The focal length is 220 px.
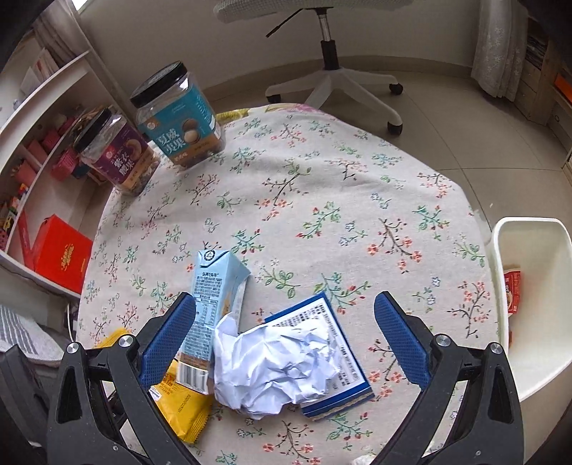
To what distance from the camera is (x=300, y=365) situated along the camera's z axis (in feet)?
0.422

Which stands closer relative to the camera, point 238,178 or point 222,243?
point 222,243

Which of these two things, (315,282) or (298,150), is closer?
(315,282)

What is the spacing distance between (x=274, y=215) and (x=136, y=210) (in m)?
0.256

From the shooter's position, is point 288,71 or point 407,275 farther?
point 288,71

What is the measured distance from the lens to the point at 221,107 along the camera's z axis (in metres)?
0.962

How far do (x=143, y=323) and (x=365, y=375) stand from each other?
25.3 centimetres

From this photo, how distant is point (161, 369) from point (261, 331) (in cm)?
9.9

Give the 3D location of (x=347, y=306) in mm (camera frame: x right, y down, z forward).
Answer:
(54, 64, 184)

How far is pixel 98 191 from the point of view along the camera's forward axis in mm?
1000

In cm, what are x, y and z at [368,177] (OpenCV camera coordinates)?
(9.4, -6.4, 23.5)

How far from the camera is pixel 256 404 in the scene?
12.1cm

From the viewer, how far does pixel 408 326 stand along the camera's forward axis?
2.97 inches

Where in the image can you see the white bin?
(536, 322)

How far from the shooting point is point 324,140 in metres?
0.298

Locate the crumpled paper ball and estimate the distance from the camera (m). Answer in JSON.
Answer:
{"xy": [279, 365], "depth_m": 0.138}

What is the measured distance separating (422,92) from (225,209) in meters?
1.020

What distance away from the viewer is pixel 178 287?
9.17 inches

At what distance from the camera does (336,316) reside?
0.598 ft
